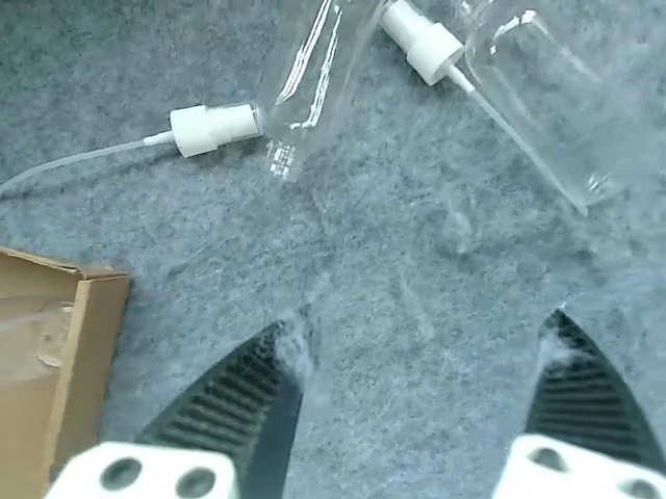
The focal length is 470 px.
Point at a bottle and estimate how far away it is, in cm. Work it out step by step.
Location: (313, 64)
Endpoints: (264, 72), (351, 94)
Size in pixels = √((351 − 264)² + (94 − 72)²) = 90 px
True size ≈ 4.6 cm
Distance = focal length × true size ÷ size in pixels = 470 × 4.6 ÷ 90 = 24.0 cm
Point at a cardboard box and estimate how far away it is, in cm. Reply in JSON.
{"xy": [35, 418], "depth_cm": 24.2}
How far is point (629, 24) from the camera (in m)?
0.23
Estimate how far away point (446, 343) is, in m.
0.23
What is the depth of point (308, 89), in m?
0.24
